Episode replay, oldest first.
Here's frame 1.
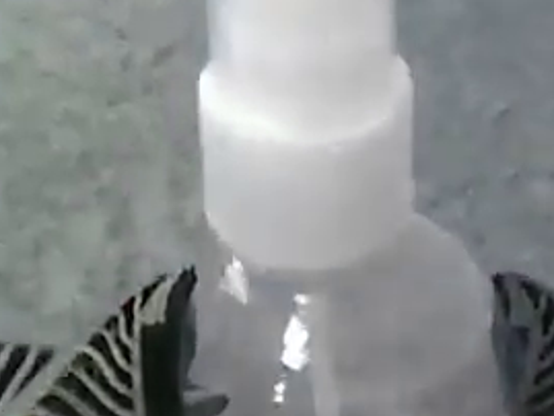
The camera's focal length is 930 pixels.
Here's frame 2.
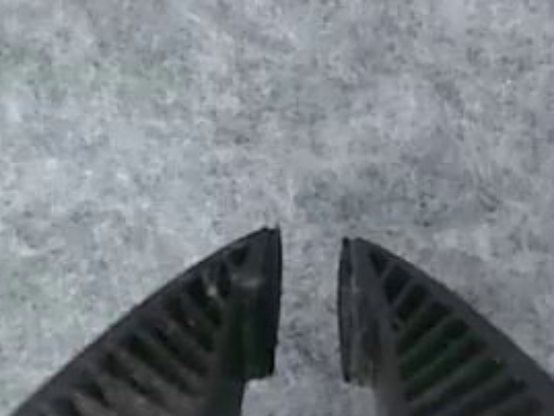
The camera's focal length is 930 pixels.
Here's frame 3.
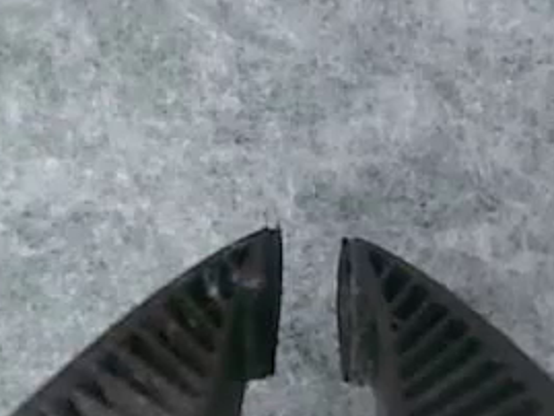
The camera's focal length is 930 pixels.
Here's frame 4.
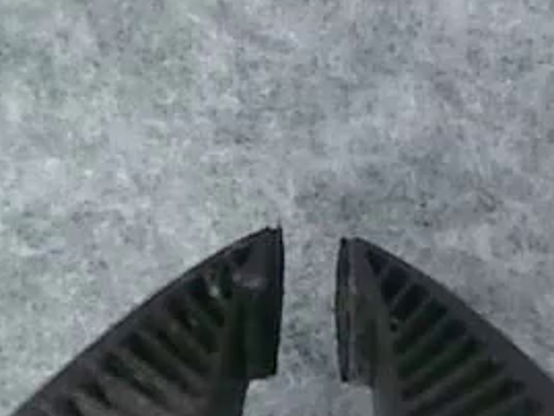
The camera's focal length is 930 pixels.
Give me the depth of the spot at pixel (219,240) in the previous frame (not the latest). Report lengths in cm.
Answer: 14.3
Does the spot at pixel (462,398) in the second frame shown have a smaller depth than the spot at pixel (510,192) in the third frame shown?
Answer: Yes.
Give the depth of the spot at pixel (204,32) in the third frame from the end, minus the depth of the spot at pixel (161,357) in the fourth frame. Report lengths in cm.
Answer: 3.5
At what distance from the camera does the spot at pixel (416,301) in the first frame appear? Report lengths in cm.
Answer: 10.9
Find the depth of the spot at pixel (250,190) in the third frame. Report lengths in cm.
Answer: 14.3
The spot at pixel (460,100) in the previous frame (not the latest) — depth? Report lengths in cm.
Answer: 14.4
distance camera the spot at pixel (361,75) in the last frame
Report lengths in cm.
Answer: 14.3
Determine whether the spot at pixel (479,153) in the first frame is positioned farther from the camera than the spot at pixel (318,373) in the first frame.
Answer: Yes.
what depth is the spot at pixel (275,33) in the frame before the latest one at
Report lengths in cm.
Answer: 14.3
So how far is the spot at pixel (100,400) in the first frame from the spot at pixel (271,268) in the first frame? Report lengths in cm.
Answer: 2.2
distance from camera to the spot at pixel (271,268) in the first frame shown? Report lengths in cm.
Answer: 10.4
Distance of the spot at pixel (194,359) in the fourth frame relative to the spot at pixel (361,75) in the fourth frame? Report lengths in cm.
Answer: 5.6
